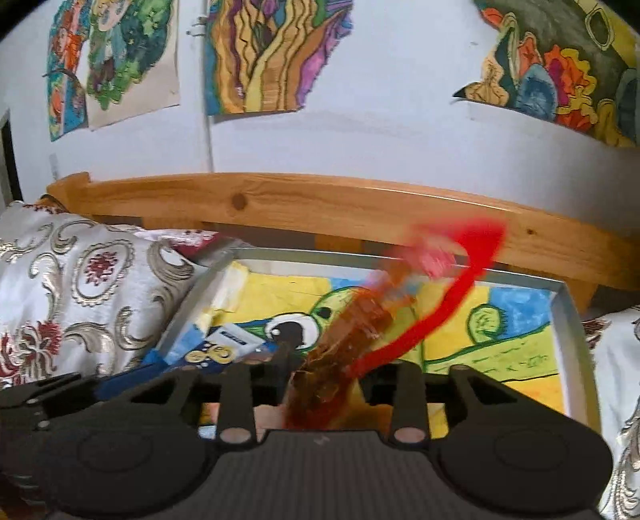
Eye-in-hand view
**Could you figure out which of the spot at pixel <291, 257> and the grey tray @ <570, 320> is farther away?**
The spot at pixel <291, 257>.

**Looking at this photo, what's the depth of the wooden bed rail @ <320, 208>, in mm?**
~272 mm.

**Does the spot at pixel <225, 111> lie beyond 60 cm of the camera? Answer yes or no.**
No.

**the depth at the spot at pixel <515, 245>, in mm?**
~226 mm.

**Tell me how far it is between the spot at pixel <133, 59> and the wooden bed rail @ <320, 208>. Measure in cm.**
~39.6 cm.

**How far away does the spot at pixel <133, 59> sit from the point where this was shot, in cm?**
~29.0 cm.

